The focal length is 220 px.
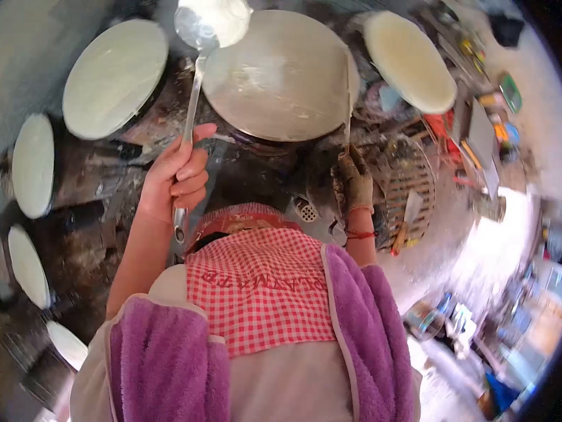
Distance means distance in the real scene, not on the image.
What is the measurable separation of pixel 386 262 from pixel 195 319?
170.3 cm

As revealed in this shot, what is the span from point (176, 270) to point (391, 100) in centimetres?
77.0

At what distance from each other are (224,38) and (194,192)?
0.216 meters

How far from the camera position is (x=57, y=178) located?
43.1cm

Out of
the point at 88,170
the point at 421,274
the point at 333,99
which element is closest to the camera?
the point at 333,99

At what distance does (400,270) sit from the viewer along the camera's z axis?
158.7cm

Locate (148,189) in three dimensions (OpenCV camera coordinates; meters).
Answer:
(-0.165, -0.027, 0.233)

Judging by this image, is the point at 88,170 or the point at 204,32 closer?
the point at 204,32

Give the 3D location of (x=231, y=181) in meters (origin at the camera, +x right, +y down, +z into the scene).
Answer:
(-0.283, -0.171, 1.216)

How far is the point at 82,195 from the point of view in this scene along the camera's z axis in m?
0.584

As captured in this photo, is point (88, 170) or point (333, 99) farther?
point (88, 170)

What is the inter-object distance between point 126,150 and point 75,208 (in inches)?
14.38

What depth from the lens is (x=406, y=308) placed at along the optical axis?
1761 mm

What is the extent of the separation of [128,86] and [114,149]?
0.477m

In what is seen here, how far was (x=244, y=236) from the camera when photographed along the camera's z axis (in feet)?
1.151

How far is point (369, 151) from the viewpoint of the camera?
570mm

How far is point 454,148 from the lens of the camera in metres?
1.047

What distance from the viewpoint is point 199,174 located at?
0.817 ft

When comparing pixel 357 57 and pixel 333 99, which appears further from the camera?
pixel 357 57

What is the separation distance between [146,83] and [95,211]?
0.780 m

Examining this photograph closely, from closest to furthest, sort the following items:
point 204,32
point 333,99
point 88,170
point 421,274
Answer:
point 204,32 → point 333,99 → point 88,170 → point 421,274

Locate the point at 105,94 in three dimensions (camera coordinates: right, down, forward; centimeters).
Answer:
(-42.5, -29.6, 34.2)

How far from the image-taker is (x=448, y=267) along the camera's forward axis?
5.847 feet
